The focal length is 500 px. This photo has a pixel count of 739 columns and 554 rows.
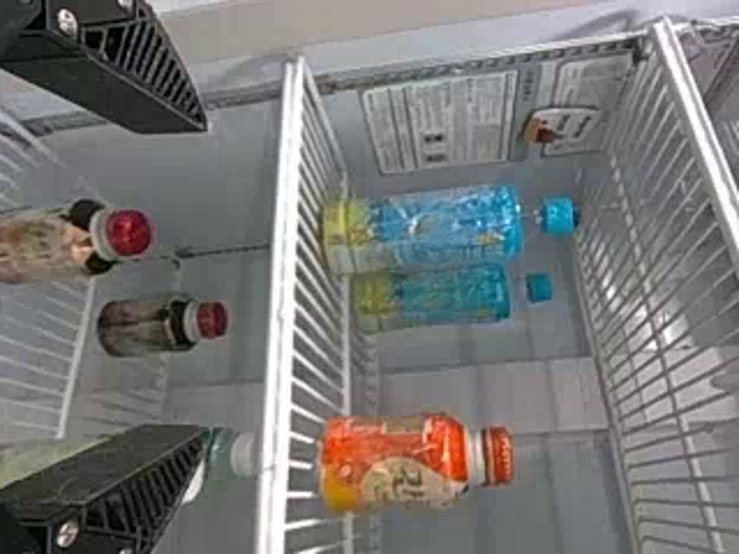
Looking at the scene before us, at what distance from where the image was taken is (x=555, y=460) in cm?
58.5

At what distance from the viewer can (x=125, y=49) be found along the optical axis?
0.442 ft

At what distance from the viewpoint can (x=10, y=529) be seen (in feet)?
0.281

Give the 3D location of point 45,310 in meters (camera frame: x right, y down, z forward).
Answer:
(-0.317, 0.033, 0.501)

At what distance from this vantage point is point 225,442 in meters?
0.493

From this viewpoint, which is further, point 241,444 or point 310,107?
point 241,444

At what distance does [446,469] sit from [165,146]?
41.4 centimetres

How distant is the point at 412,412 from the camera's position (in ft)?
2.008

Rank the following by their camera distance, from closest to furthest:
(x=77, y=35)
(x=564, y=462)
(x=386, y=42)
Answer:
(x=77, y=35)
(x=386, y=42)
(x=564, y=462)

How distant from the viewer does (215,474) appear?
0.494 m

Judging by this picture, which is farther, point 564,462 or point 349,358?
point 564,462

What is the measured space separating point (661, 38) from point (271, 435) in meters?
0.381

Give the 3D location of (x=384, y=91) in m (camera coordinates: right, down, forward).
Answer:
(0.014, -0.169, 0.455)

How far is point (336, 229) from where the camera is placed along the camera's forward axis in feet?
1.342

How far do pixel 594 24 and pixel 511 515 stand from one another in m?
0.515

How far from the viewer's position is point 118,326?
1.772 feet

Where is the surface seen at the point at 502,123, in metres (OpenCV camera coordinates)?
(0.133, -0.154, 0.495)

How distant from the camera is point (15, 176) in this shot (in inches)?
18.61

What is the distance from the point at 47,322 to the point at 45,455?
0.551ft

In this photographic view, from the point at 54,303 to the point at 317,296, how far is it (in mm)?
290

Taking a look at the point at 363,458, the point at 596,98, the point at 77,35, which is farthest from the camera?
the point at 596,98

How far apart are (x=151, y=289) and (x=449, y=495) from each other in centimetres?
54.8

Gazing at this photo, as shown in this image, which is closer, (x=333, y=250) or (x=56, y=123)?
(x=333, y=250)
